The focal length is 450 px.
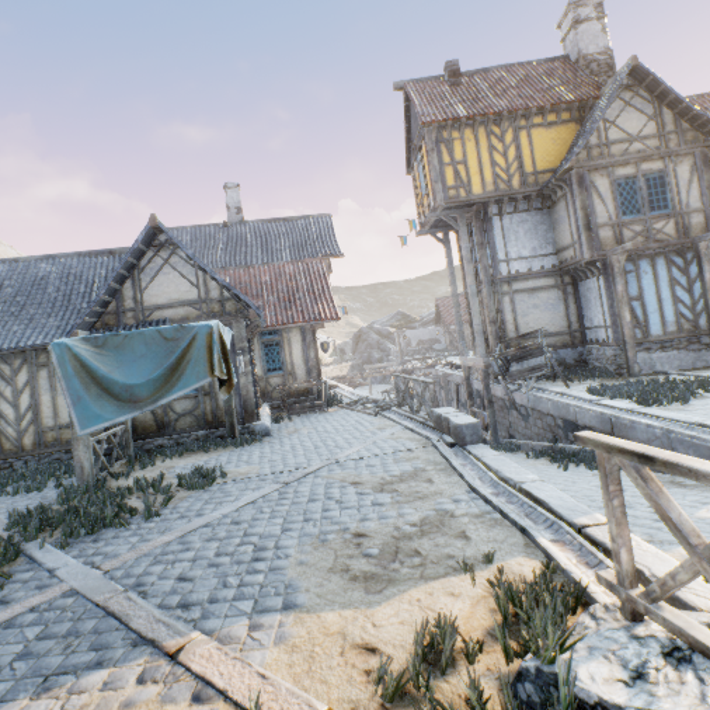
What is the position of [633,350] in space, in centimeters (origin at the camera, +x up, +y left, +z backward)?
(21, -876, -1472)

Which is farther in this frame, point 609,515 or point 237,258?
point 237,258

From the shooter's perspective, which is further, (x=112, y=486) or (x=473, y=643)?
(x=112, y=486)

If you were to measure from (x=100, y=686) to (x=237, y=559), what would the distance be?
1915 millimetres

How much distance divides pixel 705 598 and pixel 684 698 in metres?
1.30

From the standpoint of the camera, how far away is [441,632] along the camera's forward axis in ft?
11.1

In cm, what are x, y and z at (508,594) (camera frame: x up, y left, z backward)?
(-181, -116, -363)

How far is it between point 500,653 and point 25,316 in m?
14.3

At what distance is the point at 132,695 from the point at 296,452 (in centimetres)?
694

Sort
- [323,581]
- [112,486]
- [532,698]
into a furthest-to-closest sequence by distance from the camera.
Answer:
[112,486], [323,581], [532,698]

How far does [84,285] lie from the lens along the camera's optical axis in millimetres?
13327

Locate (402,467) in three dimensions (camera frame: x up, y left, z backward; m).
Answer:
(-1.94, -0.79, -8.02)

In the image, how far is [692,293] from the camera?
49.3 ft

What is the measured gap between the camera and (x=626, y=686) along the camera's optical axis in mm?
2526

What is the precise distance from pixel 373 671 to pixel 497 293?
619 inches

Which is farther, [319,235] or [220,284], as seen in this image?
[319,235]

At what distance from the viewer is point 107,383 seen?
28.4 feet

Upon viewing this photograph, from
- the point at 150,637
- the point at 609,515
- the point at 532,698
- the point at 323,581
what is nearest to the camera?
the point at 532,698

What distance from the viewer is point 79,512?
7.08m

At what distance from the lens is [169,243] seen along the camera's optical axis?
1257cm

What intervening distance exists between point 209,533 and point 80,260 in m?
11.9

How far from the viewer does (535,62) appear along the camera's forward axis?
18.5 m

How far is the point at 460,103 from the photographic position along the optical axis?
1692 centimetres
